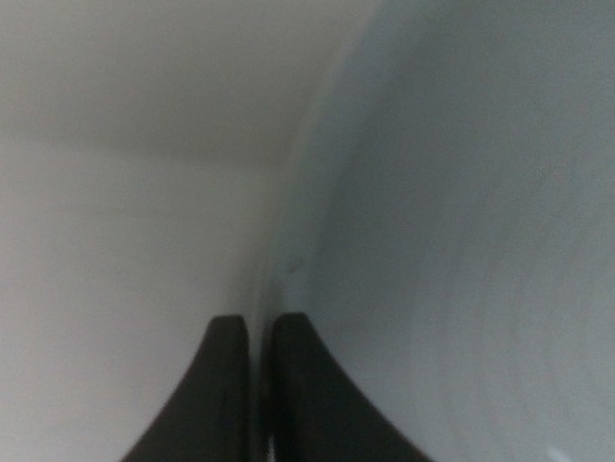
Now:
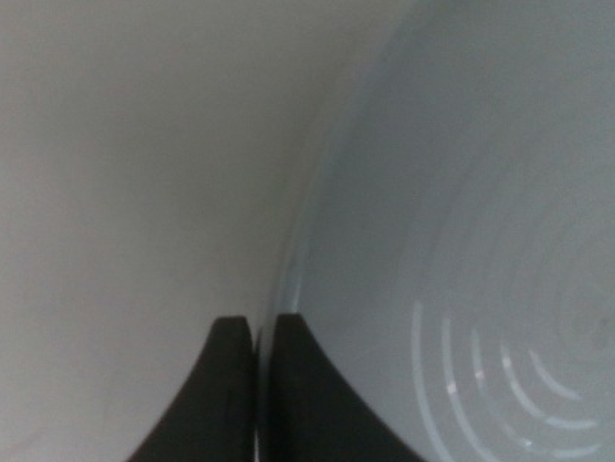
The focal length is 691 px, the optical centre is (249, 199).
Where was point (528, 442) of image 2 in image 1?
out of view
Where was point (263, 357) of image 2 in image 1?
on the gripper
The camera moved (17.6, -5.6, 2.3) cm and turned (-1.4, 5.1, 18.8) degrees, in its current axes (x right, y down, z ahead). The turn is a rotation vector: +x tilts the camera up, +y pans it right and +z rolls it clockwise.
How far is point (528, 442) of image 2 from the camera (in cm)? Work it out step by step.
In image 1: out of view, so can't triangulate
Estimated depth ~ 13.9 cm
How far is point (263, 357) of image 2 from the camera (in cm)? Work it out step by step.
In image 1: it moves with the camera, so can't triangulate
Estimated depth ~ 11.7 cm
